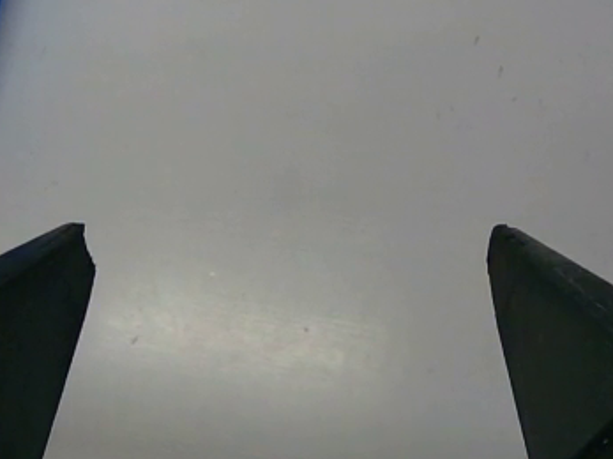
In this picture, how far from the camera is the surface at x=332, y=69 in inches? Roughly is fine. 24
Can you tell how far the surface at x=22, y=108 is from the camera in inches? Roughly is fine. 27
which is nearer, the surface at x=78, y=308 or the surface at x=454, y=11 surface at x=78, y=308
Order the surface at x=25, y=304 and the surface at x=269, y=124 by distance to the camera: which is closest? surface at x=25, y=304
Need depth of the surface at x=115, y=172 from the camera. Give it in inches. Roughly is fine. 25
